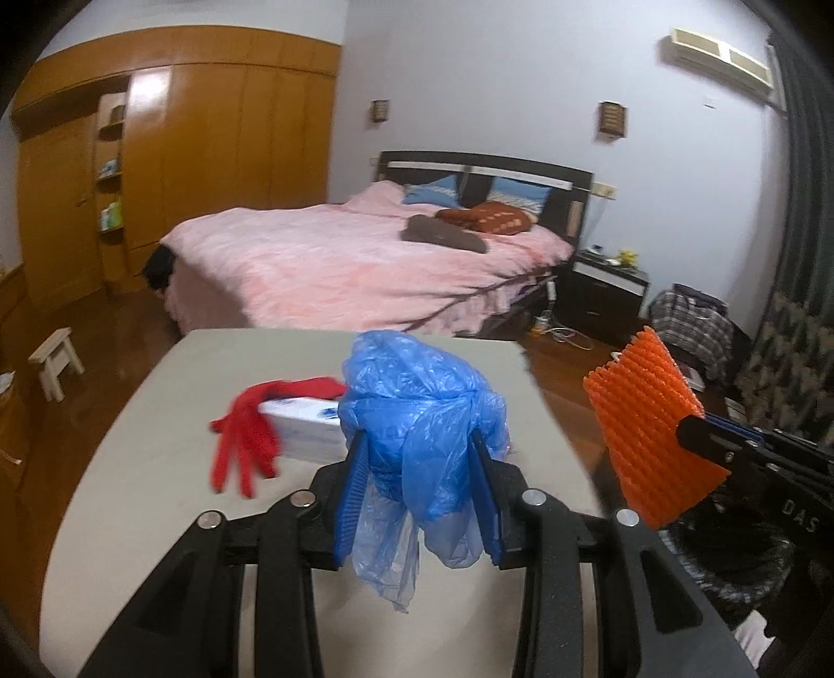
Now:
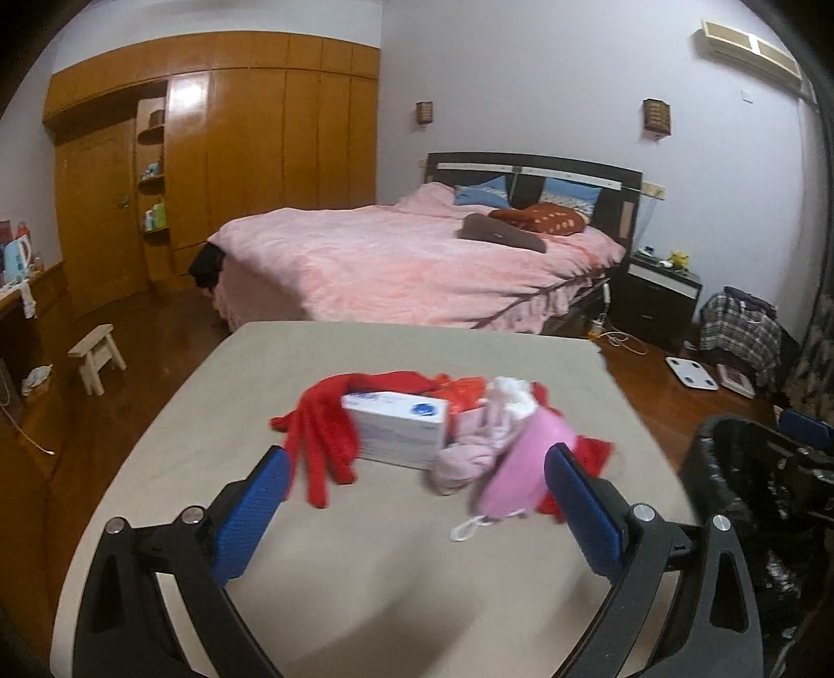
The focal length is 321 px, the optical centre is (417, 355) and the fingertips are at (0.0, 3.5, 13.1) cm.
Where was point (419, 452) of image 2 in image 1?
[330, 451]
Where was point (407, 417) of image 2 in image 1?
[315, 420]
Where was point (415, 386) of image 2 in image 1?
[330, 391]
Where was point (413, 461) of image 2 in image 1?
[326, 458]
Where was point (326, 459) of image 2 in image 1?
[252, 457]
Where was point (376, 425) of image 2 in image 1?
[289, 427]
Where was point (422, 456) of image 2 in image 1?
[334, 454]
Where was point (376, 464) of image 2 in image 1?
[295, 461]
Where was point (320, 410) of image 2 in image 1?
[247, 415]
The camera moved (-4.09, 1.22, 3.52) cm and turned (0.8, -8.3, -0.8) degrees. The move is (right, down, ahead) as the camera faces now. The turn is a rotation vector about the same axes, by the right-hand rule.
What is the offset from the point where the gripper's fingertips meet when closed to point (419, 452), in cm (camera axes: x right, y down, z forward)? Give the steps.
Same point in image 1: (330, 451)
Lens distortion: too large to triangulate
Depth ≈ 24.5 cm
Right of the camera ≈ 0.2 cm
Down from the camera ≈ 7.7 cm
From the fingertips = (right, down, depth) − fingertips = (0.2, 7.7, 24.5) − (0.0, 3.5, 13.1) = (0.2, 4.2, 11.4) cm
Between the fingers? no
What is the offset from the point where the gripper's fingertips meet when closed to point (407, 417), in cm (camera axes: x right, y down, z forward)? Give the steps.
Same point in image 1: (315, 420)
Lens distortion: too large to triangulate
Depth ≈ 23.2 cm
Right of the camera = (x − centre x) × depth ÷ focal length = (407 − 417) × 23.2 ÷ 321 = -0.7 cm
Down from the camera = (y − centre y) × depth ÷ focal length = (417 − 355) × 23.2 ÷ 321 = 4.5 cm
From the fingertips = (right, down, depth) − fingertips = (-0.7, 4.5, 23.2) − (0.0, 3.5, 13.1) = (-0.7, 1.0, 10.1) cm
Between the fingers? no
